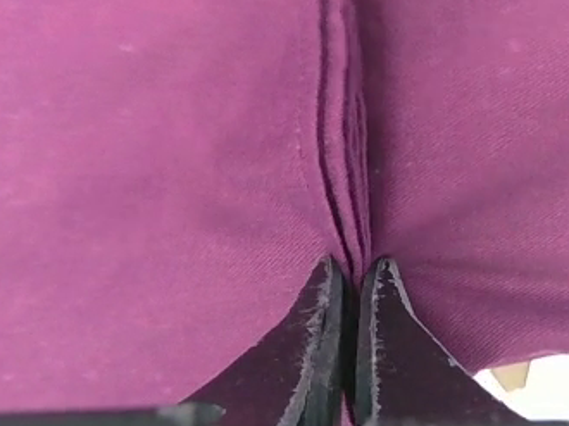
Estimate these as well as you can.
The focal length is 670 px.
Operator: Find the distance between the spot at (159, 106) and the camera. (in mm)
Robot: Approximately 178 mm
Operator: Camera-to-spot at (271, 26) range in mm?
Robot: Approximately 159 mm
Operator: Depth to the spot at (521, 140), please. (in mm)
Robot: Approximately 153 mm
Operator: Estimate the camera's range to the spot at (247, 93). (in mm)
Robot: Approximately 167 mm
